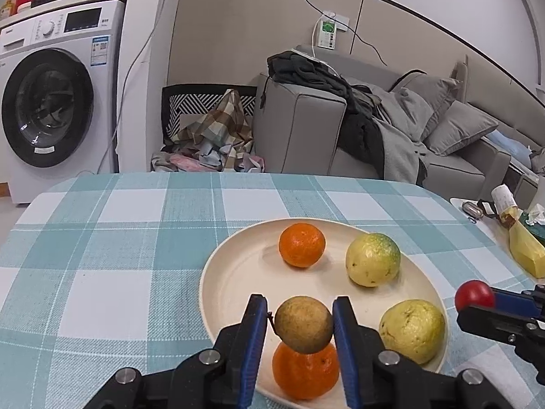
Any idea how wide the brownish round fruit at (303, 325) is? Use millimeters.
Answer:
It's about 26 mm across.
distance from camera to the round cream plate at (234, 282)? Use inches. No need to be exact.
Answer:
The camera is 9 in from the round cream plate at (234, 282).
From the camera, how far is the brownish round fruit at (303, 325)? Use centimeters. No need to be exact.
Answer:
11 cm, roughly.
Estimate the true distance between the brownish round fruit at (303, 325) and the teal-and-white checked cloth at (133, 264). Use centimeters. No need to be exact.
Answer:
Best guess: 18 cm.
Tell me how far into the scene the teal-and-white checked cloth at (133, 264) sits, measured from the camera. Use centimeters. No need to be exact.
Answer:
The depth is 22 cm.
